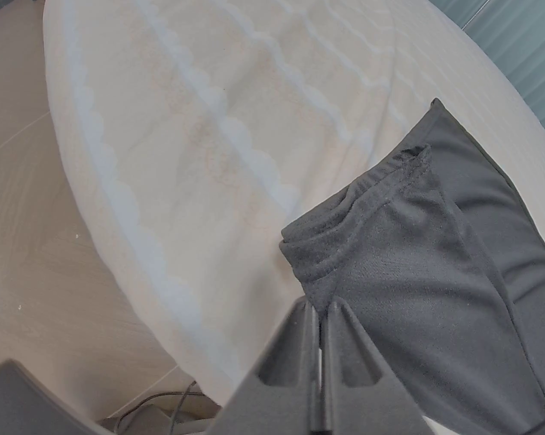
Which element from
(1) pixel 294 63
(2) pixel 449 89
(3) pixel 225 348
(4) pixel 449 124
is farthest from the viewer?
(2) pixel 449 89

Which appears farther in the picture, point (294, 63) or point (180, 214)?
point (294, 63)

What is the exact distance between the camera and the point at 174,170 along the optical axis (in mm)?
118

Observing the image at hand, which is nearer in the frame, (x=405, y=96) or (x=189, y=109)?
(x=189, y=109)

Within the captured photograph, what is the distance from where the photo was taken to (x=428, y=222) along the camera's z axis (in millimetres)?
137

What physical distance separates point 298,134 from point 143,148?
9.6 cm

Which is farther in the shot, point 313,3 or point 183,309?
point 313,3

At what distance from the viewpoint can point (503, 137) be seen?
9.85 inches

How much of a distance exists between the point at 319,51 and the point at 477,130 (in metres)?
0.26

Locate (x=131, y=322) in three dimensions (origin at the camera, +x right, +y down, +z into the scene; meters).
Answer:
(-0.068, 0.051, 0.097)

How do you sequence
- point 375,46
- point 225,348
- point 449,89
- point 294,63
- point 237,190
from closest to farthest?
point 225,348 < point 237,190 < point 294,63 < point 375,46 < point 449,89

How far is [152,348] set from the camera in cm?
9.7

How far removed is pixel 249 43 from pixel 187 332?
0.21m

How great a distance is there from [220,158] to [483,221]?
24.3 centimetres

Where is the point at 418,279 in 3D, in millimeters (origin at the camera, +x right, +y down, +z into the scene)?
(90, 43, 121)

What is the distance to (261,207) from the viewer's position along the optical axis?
0.12 meters

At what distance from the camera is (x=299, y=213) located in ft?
0.42

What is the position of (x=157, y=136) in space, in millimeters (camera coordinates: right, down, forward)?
(-68, -45, 120)

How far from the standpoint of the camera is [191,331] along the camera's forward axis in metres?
0.10

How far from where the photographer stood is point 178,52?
140mm

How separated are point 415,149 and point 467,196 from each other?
7.3 centimetres

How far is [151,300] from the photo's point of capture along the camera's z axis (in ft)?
0.33

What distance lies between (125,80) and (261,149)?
0.355 feet
